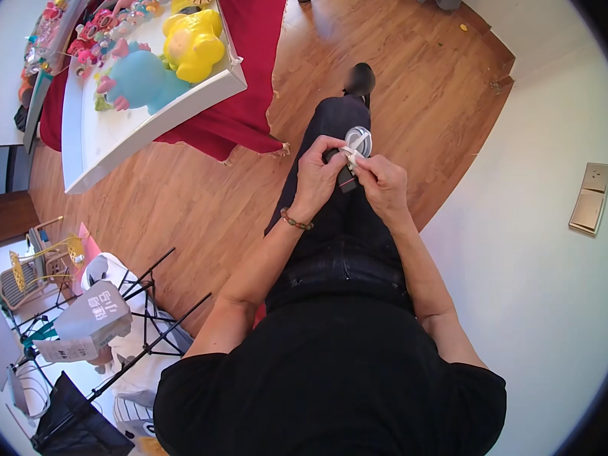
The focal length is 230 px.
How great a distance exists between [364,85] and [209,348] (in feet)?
2.866

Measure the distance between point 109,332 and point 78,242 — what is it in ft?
3.833

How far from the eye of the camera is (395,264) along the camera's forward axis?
15.34 inches

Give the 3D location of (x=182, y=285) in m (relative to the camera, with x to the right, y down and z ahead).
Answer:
(-0.690, 0.342, 1.183)

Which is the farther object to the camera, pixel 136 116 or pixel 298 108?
pixel 298 108

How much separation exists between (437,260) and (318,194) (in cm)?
55.0

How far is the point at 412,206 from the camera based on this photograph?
964 millimetres

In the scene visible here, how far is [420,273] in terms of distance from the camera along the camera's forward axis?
335mm

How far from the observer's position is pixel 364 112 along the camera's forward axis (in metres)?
0.455

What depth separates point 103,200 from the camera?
1.173 metres

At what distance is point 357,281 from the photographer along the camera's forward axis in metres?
0.370

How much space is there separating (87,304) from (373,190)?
1121 millimetres

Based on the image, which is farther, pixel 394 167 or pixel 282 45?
pixel 282 45

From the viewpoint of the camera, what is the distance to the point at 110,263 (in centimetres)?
116.7

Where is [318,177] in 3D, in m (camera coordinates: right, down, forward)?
(0.020, -0.071, 0.326)

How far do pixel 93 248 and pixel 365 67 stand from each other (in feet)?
6.851

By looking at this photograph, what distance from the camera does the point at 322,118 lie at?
400mm

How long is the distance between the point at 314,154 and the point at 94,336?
3.347ft

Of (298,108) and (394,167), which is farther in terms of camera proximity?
(298,108)

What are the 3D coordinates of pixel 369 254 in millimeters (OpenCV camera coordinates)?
(118, 48, 405)

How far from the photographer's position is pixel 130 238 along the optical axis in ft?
3.855
